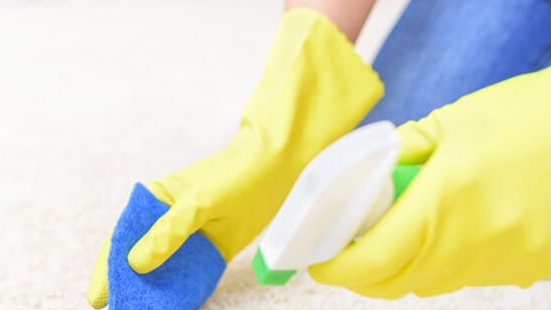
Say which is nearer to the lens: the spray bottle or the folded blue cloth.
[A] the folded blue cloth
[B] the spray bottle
B

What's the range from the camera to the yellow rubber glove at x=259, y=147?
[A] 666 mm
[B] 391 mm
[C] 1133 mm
A

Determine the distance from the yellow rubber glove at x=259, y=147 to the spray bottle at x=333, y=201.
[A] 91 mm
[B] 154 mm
B

